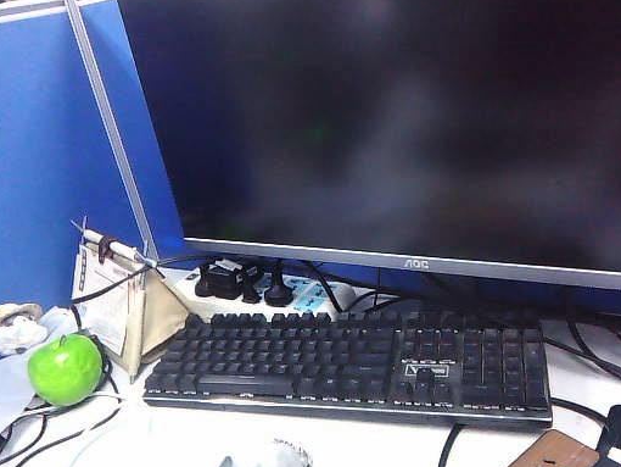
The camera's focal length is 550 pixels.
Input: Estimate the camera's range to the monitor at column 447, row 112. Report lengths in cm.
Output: 46.3 centimeters.
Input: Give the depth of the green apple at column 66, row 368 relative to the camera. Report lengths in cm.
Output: 63.8 centimeters.
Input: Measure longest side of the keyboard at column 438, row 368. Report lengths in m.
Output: 0.421 meters.
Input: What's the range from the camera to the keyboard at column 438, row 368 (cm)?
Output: 55.8 centimeters.
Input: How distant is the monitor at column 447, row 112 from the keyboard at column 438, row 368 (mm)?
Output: 254 millimeters.
